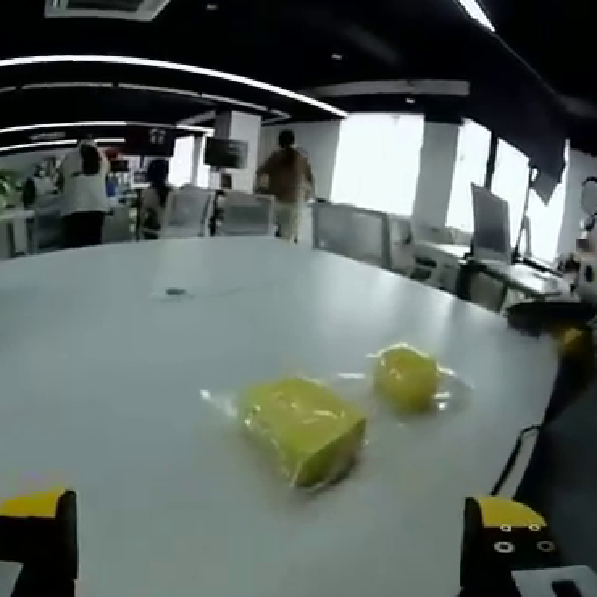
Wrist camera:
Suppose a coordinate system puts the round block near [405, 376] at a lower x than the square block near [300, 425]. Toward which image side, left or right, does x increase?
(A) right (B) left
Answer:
(B)
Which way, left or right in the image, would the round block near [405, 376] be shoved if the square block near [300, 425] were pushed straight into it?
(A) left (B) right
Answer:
(B)
